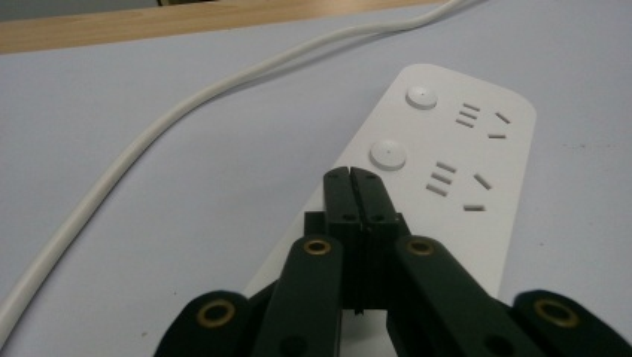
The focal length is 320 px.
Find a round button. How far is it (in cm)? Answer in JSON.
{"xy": [386, 153], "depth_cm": 12.8}
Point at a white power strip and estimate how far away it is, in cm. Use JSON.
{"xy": [441, 140], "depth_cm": 13.6}
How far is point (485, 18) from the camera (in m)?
0.267
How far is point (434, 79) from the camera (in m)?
0.162
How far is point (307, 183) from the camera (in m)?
0.158
